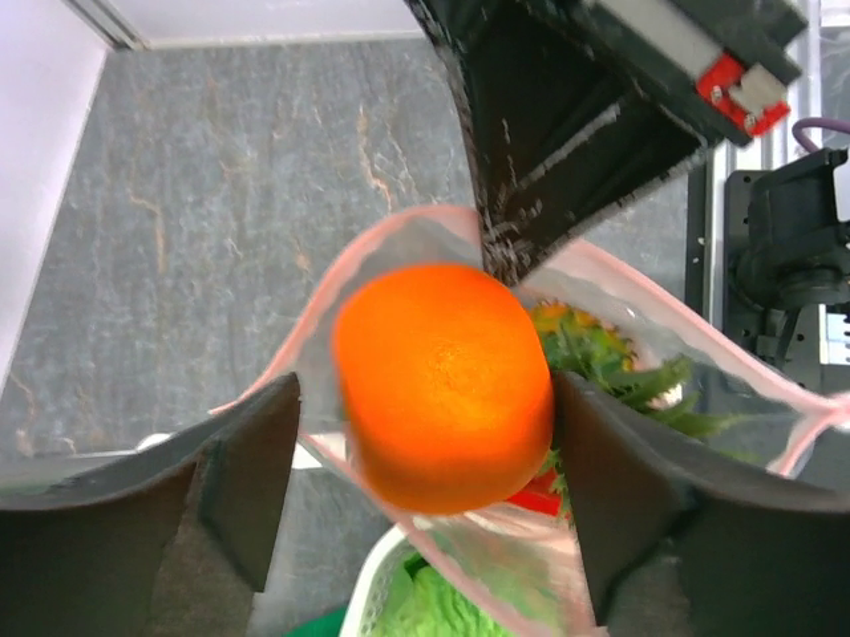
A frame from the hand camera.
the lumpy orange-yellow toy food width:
5.5 cm.
